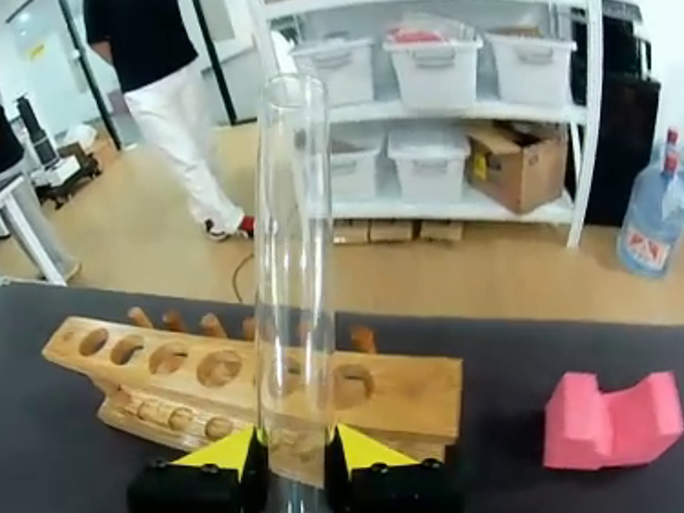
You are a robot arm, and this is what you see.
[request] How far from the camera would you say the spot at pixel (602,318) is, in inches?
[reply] Close to 44.4 inches.
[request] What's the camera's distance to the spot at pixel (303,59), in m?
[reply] Somewhere near 1.184 metres.
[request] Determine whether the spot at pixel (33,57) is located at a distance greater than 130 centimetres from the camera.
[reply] yes
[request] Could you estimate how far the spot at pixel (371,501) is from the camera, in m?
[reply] Depth: 0.069 metres.
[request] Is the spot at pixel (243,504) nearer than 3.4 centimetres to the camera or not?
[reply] no
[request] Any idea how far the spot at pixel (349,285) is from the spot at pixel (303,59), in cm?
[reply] approx 84.5 centimetres
